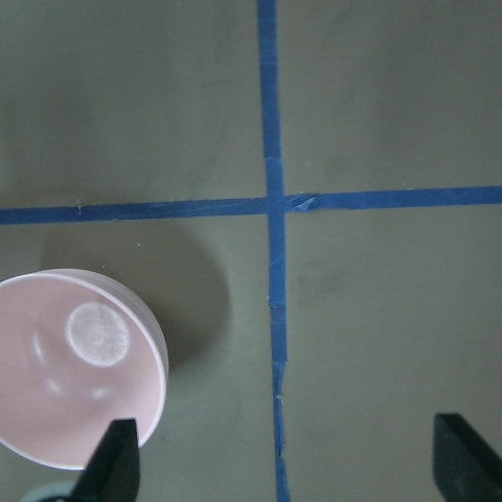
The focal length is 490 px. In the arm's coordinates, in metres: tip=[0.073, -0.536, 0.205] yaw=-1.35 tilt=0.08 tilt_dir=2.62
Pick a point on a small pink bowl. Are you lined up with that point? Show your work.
Small pink bowl: at (62, 355)
Going straight down, the gripper lands at: (279, 286)
Gap right in the image: about -0.171 m
Gap up in the image: about -0.056 m
Image right, in the arm's axes = (cos(yaw), sin(yaw)) = (cos(-1.35), sin(-1.35)) = (0.219, -0.976)
Image up, in the arm's axes = (-sin(yaw), cos(yaw)) = (0.976, 0.219)
Move = gap right * image right + gap up * image up = -0.171 * (0.219, -0.976) + (-0.056) * (0.976, 0.219) = (-0.092, 0.155) m
Goal = tip + move = (0.073, -0.536) + (-0.092, 0.155) = (-0.019, -0.381) m
Length of the move = sqrt((-0.092)^2 + 0.155^2) = 0.180 m
Lined up (within 0.02 m)? 0.180 >= 0.02, so no
